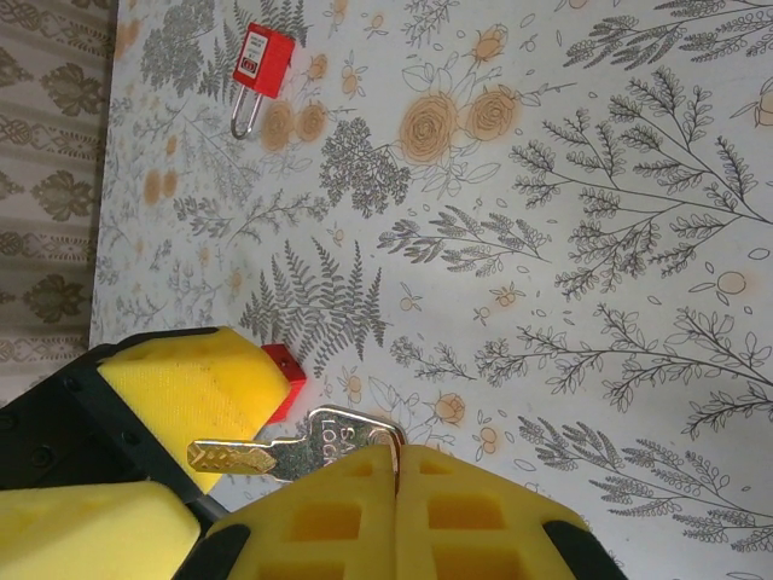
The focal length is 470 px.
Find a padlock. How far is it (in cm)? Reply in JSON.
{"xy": [267, 48], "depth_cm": 34.6}
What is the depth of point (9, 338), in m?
0.611
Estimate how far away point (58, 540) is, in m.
0.082
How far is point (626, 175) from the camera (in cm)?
20.8
